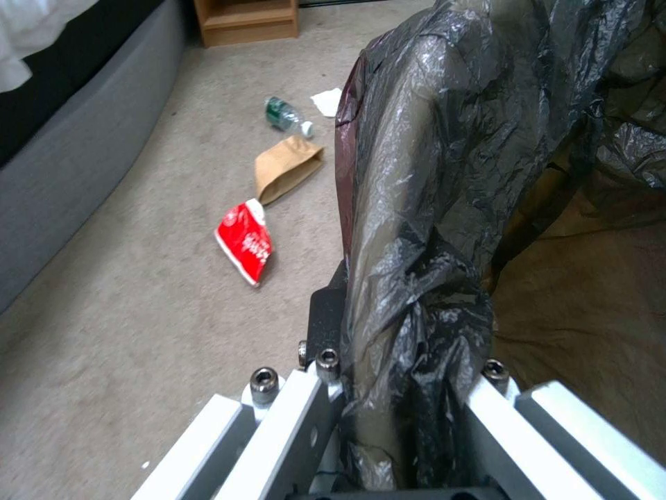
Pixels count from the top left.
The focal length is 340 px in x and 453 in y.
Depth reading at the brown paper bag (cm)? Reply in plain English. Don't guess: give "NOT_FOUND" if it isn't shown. The depth of the brown paper bag is 76.5cm.
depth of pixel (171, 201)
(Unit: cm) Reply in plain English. Measured from the camera, pixel (171, 201) is 80.5cm away.
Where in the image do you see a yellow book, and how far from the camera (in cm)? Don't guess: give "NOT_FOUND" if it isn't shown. NOT_FOUND
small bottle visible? yep
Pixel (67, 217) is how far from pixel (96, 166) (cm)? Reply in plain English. Going straight from pixel (96, 166) to pixel (67, 217) covers 10.5cm.
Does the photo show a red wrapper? yep
